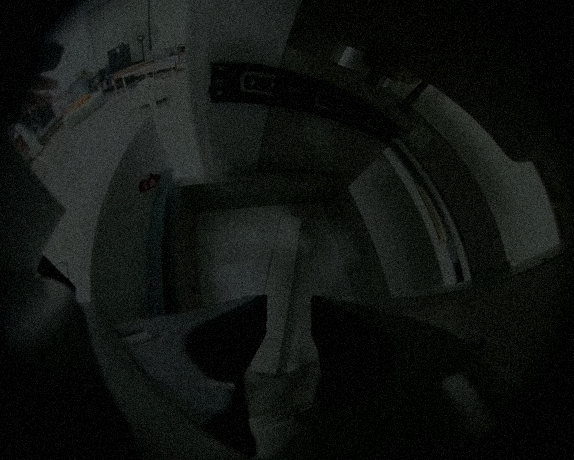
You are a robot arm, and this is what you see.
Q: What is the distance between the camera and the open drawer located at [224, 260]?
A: 0.154 metres
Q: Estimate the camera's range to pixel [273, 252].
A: 0.170 metres
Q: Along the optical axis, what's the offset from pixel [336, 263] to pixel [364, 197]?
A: 0.172 metres
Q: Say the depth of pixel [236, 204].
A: 0.175 metres
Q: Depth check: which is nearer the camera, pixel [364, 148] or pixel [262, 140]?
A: pixel [262, 140]
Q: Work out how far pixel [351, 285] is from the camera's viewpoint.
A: 0.183 metres
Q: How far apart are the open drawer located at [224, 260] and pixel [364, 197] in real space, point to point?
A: 0.394 metres
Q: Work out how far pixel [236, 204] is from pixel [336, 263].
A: 0.167 metres
